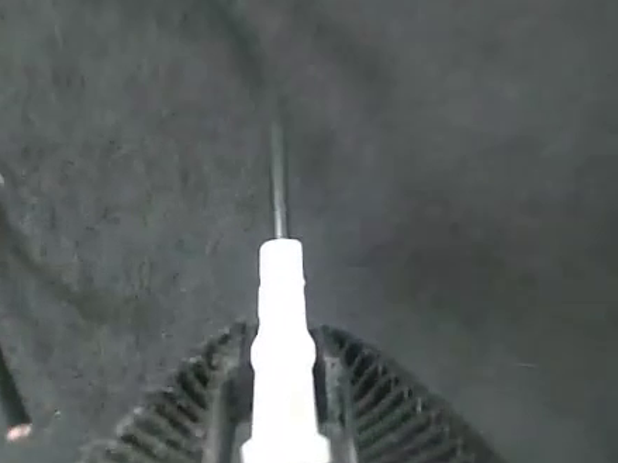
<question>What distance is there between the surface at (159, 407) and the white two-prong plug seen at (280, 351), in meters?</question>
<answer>0.027 m.</answer>
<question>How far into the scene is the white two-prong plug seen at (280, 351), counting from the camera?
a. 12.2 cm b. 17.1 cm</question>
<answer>a.</answer>
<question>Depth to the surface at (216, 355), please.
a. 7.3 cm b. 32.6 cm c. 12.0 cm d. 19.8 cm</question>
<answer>c.</answer>
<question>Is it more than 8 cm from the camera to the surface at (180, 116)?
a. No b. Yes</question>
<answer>b.</answer>
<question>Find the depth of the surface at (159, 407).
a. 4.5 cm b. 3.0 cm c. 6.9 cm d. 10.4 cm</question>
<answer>d.</answer>
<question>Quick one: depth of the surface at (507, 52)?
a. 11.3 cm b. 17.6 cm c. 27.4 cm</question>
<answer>b.</answer>
